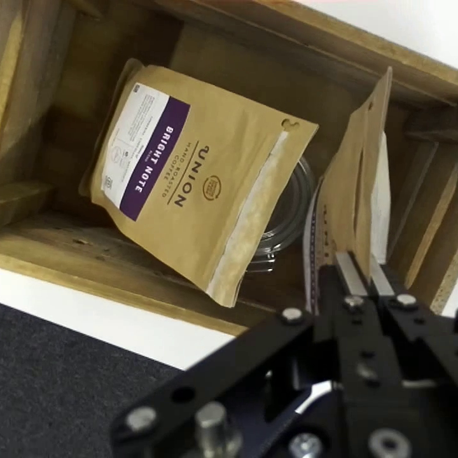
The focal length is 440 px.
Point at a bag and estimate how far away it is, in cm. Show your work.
Location: (201, 150)
Endpoints: (148, 251), (225, 90)
Span in pixels = sqrt((225 - 148)^2 + (251 - 90)^2) = 178 px
True span: about 12.6 cm
Distance from the camera = focal length * true span / span in pixels = 440 * 12.6 / 178 = 31.1 cm
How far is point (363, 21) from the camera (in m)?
0.407
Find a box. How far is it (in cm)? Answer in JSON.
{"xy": [42, 49], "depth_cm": 34.0}
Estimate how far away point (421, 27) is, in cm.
41.2
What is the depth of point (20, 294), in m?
0.426
